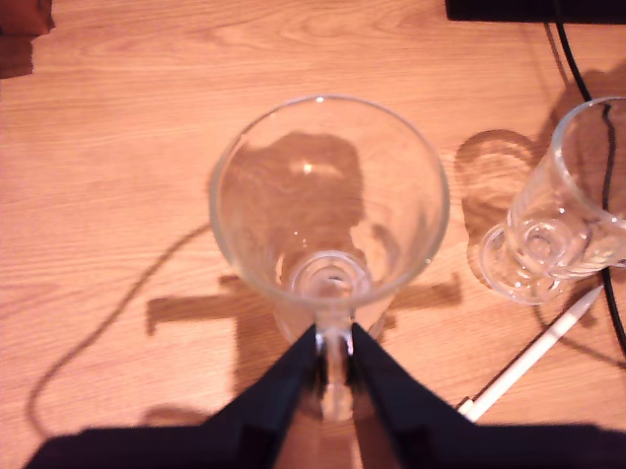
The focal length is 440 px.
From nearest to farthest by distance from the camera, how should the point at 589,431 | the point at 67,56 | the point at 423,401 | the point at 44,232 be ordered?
1. the point at 589,431
2. the point at 423,401
3. the point at 44,232
4. the point at 67,56

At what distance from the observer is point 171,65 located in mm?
317

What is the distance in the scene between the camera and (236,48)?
0.324 m

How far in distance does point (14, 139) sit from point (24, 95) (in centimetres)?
3.2

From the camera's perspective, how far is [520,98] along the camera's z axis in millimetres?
327

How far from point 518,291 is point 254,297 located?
164mm

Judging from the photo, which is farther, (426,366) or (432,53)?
(432,53)

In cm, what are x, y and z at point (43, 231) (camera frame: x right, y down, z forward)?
(-16.7, -0.2, 28.4)

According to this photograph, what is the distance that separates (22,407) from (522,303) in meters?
0.310

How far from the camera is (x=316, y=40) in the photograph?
0.329m

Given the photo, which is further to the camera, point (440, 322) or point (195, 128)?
point (195, 128)

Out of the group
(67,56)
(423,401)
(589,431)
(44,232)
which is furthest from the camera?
(67,56)

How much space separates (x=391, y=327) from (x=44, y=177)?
0.242 metres

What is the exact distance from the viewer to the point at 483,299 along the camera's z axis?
0.948 ft

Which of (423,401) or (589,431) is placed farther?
(423,401)

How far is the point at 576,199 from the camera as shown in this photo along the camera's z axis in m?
0.166

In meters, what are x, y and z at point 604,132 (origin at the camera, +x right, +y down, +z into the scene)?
(0.121, -0.042, 0.184)

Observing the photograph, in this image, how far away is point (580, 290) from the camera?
294 mm

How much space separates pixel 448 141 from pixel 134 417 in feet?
0.881

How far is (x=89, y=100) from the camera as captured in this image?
30.7 cm

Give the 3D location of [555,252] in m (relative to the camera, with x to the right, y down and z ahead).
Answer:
(0.108, 0.008, 0.198)

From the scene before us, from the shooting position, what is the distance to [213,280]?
0.927 feet

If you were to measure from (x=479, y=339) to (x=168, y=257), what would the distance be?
20.5 centimetres
